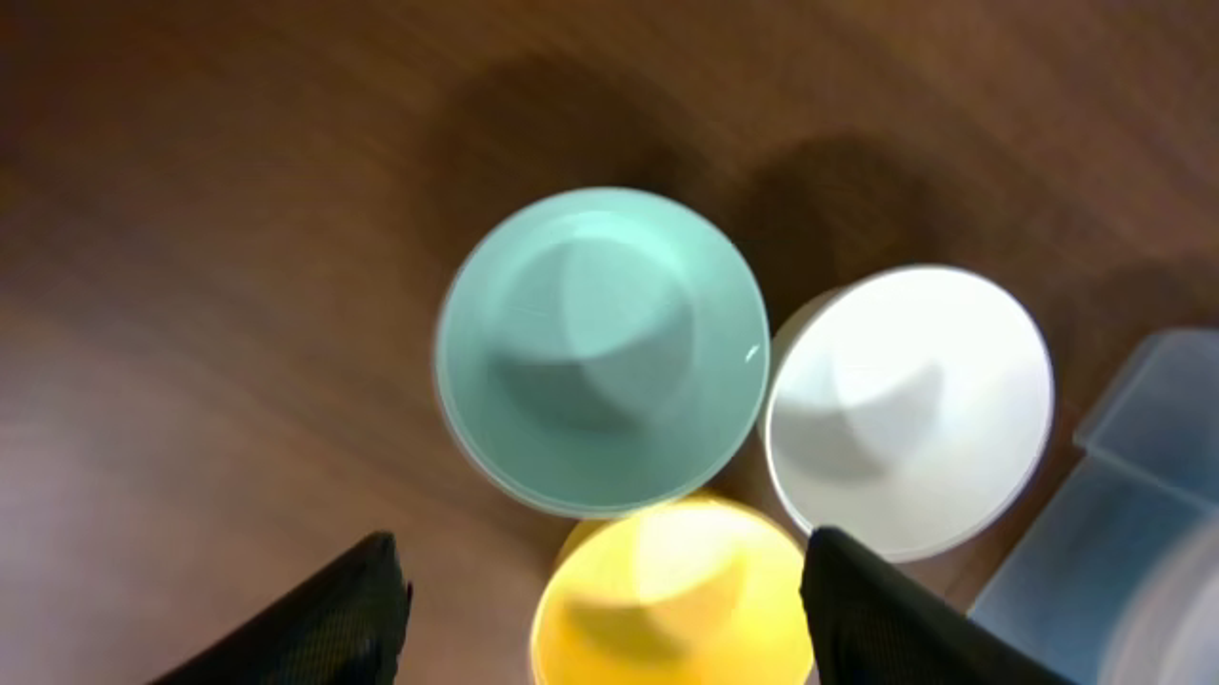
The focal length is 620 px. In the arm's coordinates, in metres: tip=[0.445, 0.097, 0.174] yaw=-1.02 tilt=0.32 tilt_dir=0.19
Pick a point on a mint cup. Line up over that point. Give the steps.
Mint cup: pixel (602, 335)
Spot straight below the gripper: (562, 358)
Error right in the image ≈ 0.018 m
Error up in the image ≈ 0.010 m
Image right, in the arm's axes = (cos(yaw), sin(yaw)) = (cos(-1.02), sin(-1.02)) = (0.523, -0.852)
Image up, in the arm's axes = (-sin(yaw), cos(yaw)) = (0.852, 0.523)
Move = error right × image right + error up × image up = 0.018 × (0.523, -0.852) + 0.010 × (0.852, 0.523) = (0.018, -0.010) m
Goal = tip + move = (0.445, 0.097) + (0.018, -0.010) = (0.463, 0.087) m
Distance to move = √(0.018² + (-0.010)²) = 0.021 m
Lined up to begin with (within 0.02 m)? 0.021 ≥ 0.02, so no
